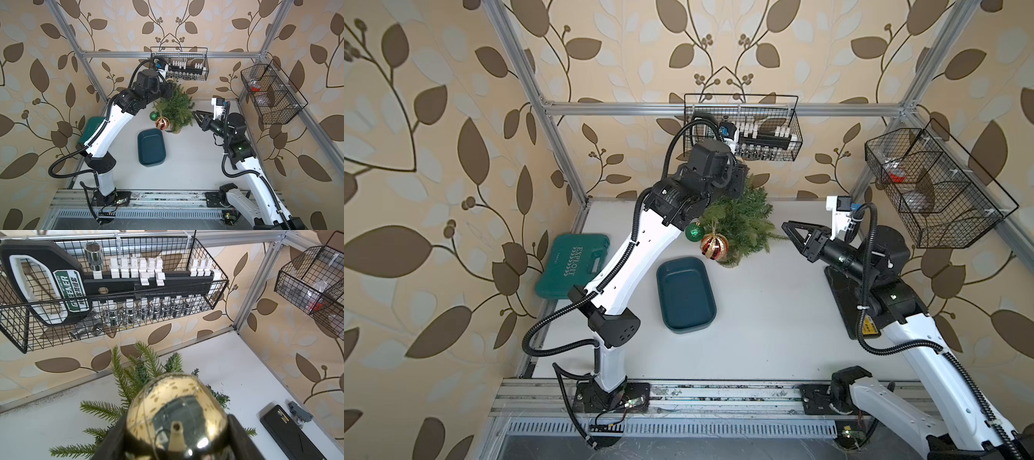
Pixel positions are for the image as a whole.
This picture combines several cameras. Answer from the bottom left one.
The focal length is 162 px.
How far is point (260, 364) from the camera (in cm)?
69.3
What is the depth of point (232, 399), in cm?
57.6
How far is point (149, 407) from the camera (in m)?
0.076
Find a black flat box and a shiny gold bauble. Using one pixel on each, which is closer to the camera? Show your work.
Black flat box: pixel (293, 438), depth ≈ 49.3 cm
Shiny gold bauble: pixel (177, 413), depth ≈ 7.3 cm
Comparison: 7.3 < 49.3
Closer: shiny gold bauble
